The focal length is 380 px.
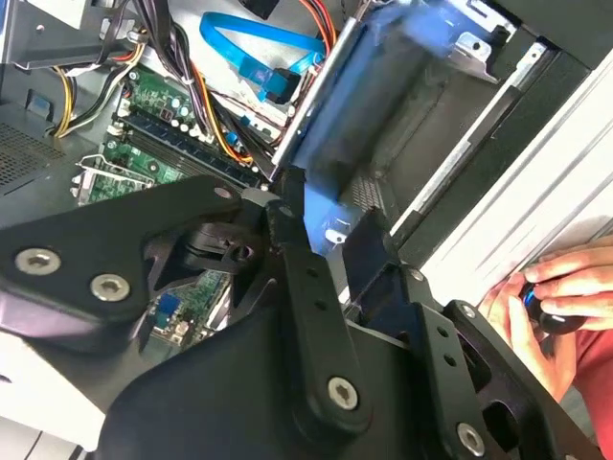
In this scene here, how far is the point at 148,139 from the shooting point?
1.140 ft

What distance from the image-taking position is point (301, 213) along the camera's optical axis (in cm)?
12.0

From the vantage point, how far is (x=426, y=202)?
0.681 ft

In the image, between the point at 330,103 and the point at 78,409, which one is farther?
the point at 330,103

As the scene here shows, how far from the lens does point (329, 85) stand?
207mm

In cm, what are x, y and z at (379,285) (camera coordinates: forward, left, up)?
(12.4, -2.4, -1.8)

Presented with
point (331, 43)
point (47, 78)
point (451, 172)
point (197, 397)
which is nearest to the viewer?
point (197, 397)

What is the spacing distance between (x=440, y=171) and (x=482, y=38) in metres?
0.064

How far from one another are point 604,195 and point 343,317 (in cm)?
41.6

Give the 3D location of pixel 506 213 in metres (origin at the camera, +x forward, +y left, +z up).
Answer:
(0.389, -0.207, 0.016)

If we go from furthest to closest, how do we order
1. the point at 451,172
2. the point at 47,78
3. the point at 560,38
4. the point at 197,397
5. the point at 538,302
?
the point at 538,302 > the point at 47,78 > the point at 451,172 > the point at 560,38 > the point at 197,397

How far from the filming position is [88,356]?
0.207ft

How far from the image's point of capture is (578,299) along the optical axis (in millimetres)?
357

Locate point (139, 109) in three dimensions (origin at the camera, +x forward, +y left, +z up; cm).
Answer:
(34.3, 15.0, 10.8)

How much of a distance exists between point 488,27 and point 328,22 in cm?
10.1

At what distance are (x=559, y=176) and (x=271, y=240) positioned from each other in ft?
1.229

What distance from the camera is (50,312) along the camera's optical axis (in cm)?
5.8

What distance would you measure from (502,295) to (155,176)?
38.5 centimetres

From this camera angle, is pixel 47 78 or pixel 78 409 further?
pixel 47 78

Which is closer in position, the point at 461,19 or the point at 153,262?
the point at 153,262

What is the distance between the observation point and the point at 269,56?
33.6 centimetres

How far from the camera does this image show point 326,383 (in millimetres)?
62

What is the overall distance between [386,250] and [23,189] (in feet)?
0.960
